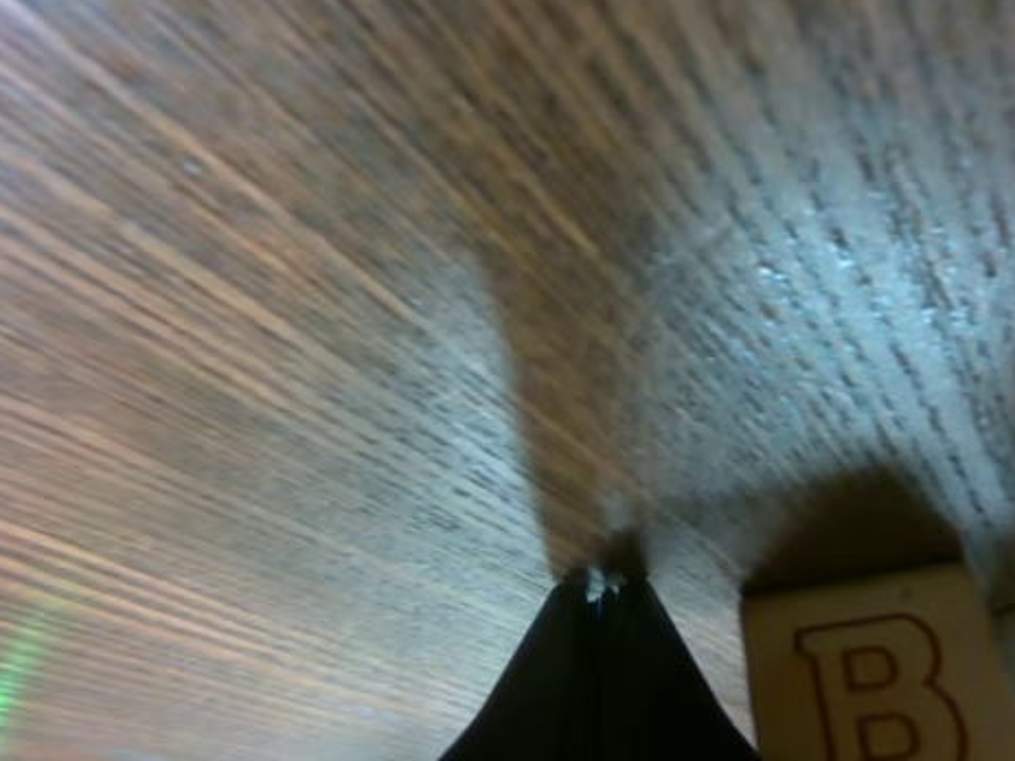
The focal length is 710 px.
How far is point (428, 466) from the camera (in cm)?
7.0
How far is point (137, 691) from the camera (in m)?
0.136
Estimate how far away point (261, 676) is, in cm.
12.8
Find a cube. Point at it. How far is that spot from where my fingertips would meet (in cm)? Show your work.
Where the fingertips would meet: pixel (600, 619), depth ≈ 9.5 cm
Cube: pixel (880, 683), depth ≈ 8.3 cm
Ahead = object depth − fingertip depth = 8.3 − 9.5 = -1.2 cm
Right of the fingertips ≈ 3.3 cm
Down from the fingertips ≈ 0.3 cm
Distance = √(ahead² + right² + down²) = √((-1.2)² + 3.3² + 0.3²) = 3.5 cm
